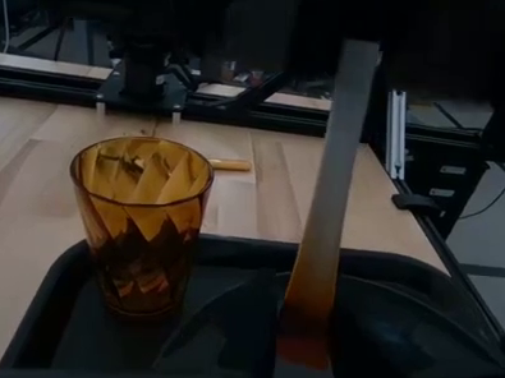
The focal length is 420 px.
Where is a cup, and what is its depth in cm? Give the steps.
Position in the image: (143, 176)
Endpoints: (132, 137), (175, 309)
Size in pixels = sqrt((175 - 132)^2 + (309 - 137)^2) = 177 px
True size: about 12.8 cm
Distance = focal length * true size / size in pixels = 420 * 12.8 / 177 = 30.4 cm
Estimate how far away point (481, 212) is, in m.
2.191
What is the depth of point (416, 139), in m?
0.657
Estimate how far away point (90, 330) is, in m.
0.294
